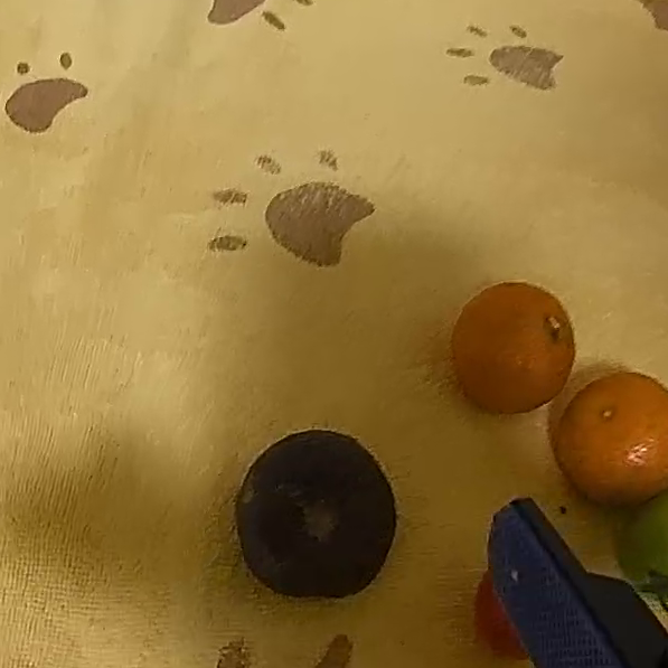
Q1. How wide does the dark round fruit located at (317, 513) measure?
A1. About 3.9 centimetres

